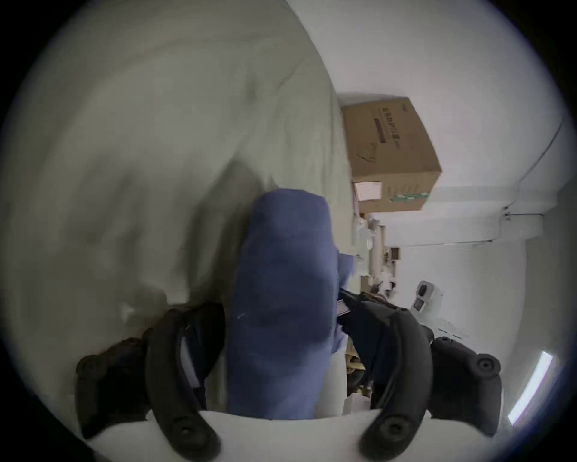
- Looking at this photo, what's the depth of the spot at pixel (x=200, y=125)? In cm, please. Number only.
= 7.5
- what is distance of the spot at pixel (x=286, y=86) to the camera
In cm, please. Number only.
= 17.0
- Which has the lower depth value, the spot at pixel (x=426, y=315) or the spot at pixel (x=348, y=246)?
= spot at pixel (x=426, y=315)
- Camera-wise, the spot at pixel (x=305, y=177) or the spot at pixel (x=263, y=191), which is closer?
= spot at pixel (x=263, y=191)
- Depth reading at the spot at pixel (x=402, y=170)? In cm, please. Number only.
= 67.4
